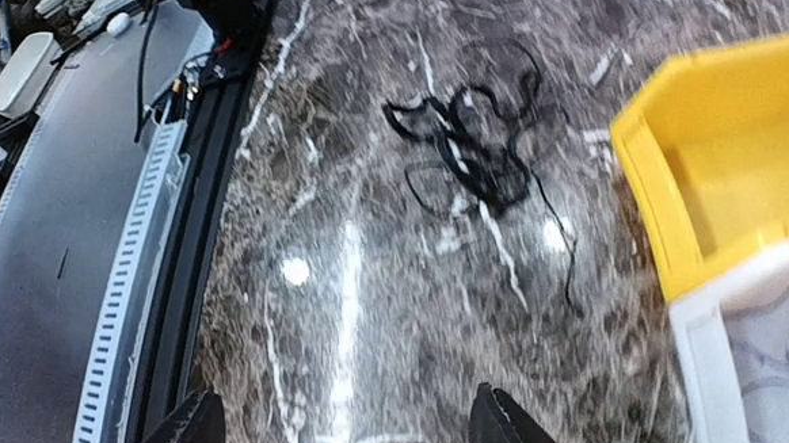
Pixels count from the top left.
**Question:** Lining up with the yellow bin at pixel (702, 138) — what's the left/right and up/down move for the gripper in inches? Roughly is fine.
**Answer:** 10 in to the right, 0 in up

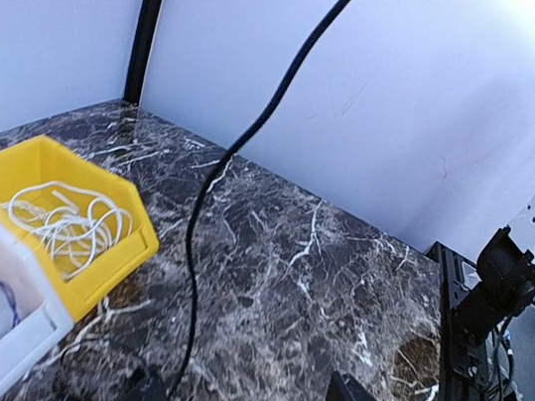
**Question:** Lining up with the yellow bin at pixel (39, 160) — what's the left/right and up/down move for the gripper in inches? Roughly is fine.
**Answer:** 9 in to the left, 0 in up

